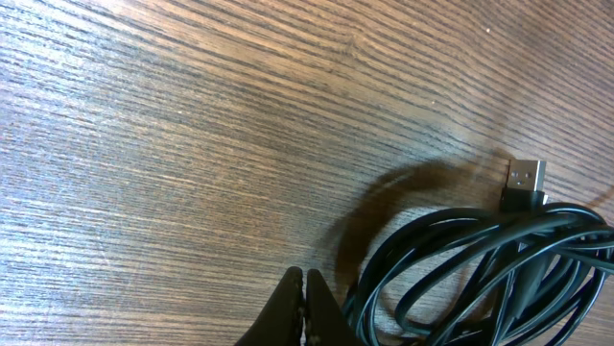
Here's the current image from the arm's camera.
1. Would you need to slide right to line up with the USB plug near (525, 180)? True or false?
true
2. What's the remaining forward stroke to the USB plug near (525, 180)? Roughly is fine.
4 centimetres
